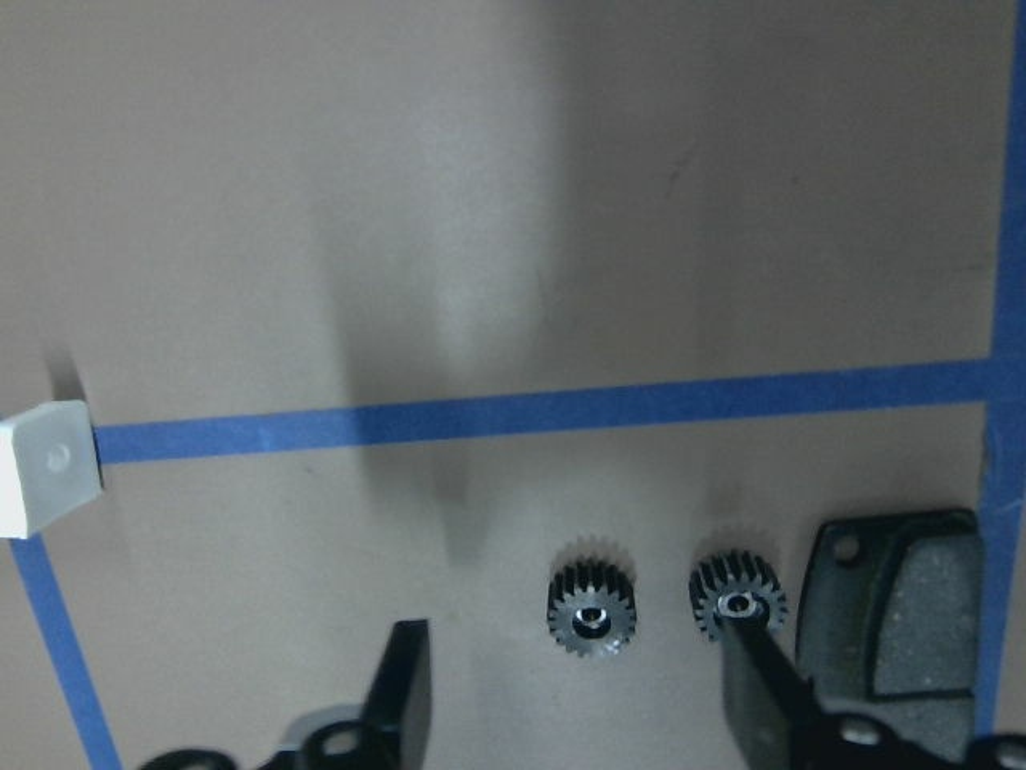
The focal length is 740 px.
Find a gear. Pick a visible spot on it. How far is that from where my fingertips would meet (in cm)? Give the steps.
Where the fingertips would meet: pixel (574, 654), depth ≈ 16.0 cm
Gear: pixel (593, 613), depth ≈ 18.4 cm
Ahead = object depth - fingertip depth = 18.4 - 16.0 = 2.4 cm
Right of the fingertips ≈ 0.7 cm
Down from the fingertips ≈ -0.2 cm
Straight-line distance = √(ahead² + right² + down²) = √(2.4² + 0.7² + (-0.2)²) = 2.5 cm
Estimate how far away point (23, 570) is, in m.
0.195
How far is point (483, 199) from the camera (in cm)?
15.8
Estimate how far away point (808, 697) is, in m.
0.120
